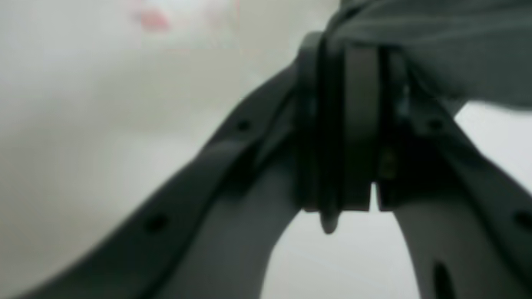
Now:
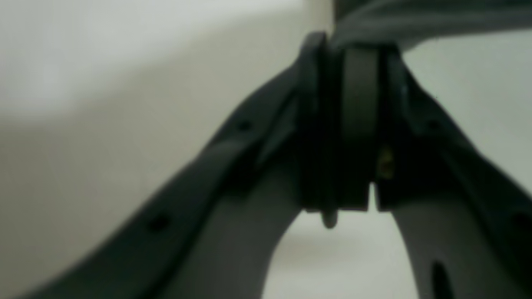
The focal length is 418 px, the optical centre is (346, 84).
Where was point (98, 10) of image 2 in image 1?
out of view
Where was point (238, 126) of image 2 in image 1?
on the gripper
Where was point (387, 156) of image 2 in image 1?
on the gripper
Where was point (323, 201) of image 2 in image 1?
on the gripper
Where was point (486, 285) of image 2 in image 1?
on the gripper
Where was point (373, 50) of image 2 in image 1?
on the gripper
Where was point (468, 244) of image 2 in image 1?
on the gripper
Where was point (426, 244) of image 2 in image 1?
on the gripper
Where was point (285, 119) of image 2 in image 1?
on the gripper
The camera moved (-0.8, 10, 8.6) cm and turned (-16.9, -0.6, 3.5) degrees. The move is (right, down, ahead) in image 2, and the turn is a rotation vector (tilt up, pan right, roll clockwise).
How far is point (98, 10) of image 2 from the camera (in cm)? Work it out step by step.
Match in image 1: out of view, so can't triangulate
Depth by eye ≈ 17.5 cm
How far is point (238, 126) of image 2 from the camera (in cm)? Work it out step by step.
Match in image 1: it moves with the camera, so can't triangulate
Depth by eye ≈ 8.5 cm
